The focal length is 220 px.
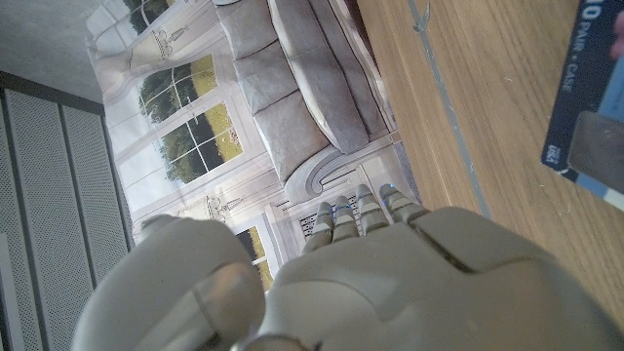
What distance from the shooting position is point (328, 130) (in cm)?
56.2

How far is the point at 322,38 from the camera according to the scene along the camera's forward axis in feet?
1.965

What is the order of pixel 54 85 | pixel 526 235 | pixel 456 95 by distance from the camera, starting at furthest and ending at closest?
pixel 54 85, pixel 456 95, pixel 526 235

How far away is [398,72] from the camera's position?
1.365ft

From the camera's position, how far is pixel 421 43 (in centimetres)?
29.2

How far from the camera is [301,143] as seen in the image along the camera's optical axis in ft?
1.905

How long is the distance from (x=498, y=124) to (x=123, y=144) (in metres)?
0.915

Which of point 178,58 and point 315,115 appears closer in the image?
point 315,115

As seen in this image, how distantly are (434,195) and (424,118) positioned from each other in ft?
0.457

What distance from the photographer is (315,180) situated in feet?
1.885

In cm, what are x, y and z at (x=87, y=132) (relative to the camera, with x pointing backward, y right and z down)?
(-126.7, -128.5, -26.4)

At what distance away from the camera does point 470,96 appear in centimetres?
22.4

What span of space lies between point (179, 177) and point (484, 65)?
71.6 cm

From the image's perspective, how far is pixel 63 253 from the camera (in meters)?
0.988

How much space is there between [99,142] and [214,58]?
1.156 meters

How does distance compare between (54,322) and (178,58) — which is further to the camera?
(54,322)

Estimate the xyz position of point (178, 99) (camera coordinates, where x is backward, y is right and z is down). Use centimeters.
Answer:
(-64.5, -38.2, -22.3)
